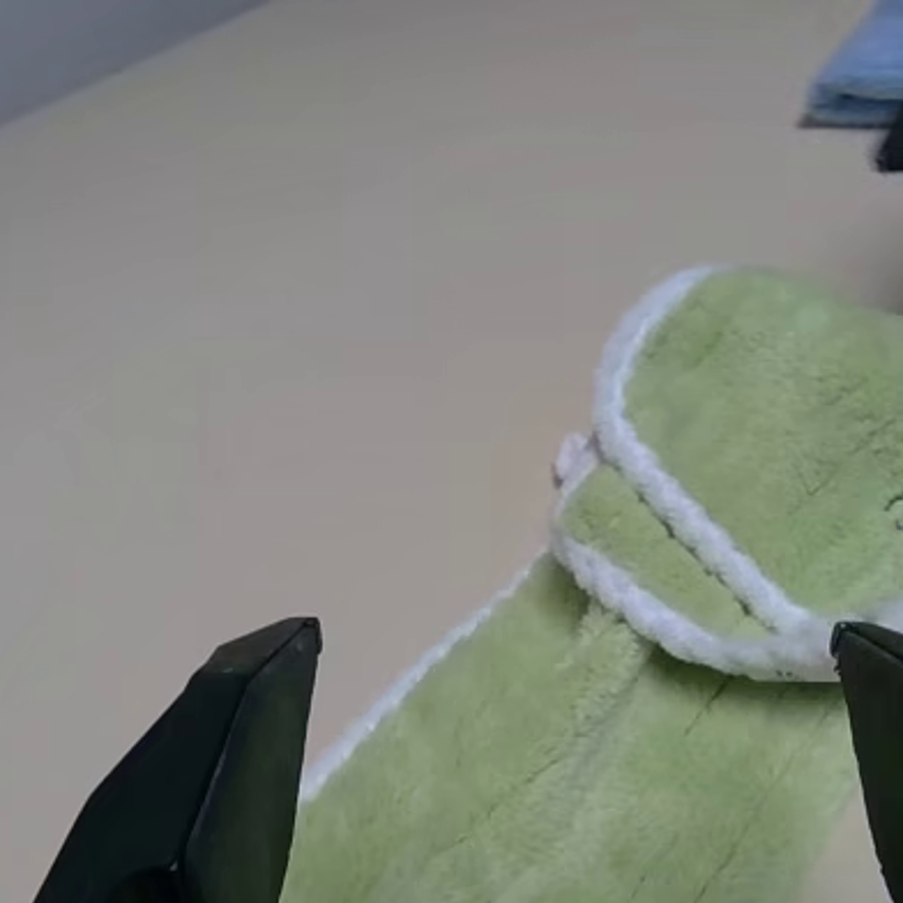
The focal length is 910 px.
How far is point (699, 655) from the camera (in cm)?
22.2
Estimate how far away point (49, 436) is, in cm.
41.7
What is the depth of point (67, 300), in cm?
53.0
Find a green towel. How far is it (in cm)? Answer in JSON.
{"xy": [579, 812], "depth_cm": 21.2}
